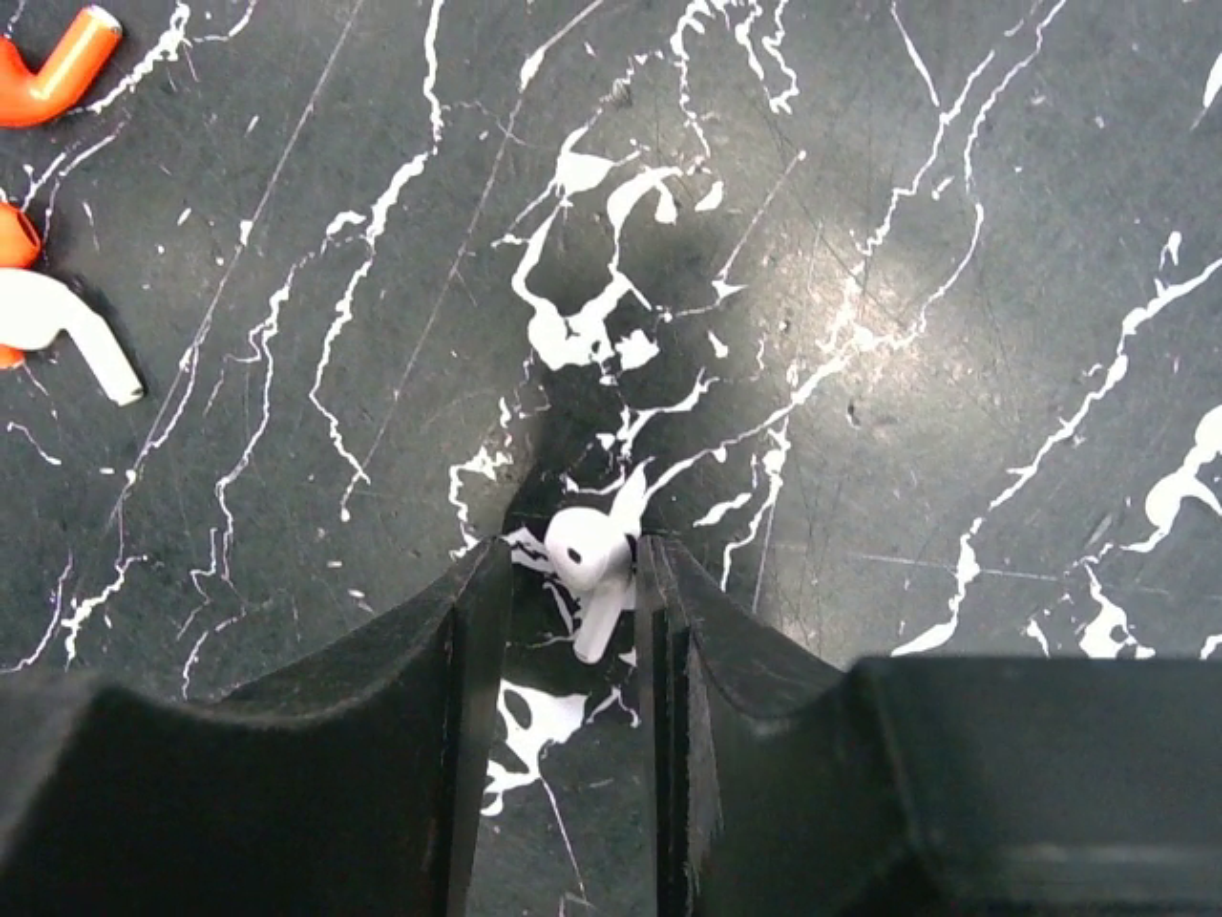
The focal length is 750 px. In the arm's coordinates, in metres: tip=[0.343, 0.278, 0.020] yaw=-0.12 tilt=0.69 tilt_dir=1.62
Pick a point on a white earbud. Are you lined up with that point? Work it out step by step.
White earbud: at (592, 554)
Spot straight below the gripper: (571, 550)
Offset right in the picture ≈ 0.004 m
Offset up in the picture ≈ -0.001 m
Picture right, in the arm's axes = (cos(yaw), sin(yaw)) = (cos(-0.12), sin(-0.12)) = (0.993, -0.120)
Picture up, in the arm's axes = (-sin(yaw), cos(yaw)) = (0.120, 0.993)
Move = offset right · picture right + offset up · picture up = 0.004 · (0.993, -0.120) + (-0.001) · (0.120, 0.993) = (0.004, -0.001) m
Goal = tip + move = (0.343, 0.278) + (0.004, -0.001) = (0.347, 0.277) m
Distance to move = √(0.004² + (-0.001)²) = 0.004 m
Lined up (within 0.02 m)? 0.004 < 0.02, so yes
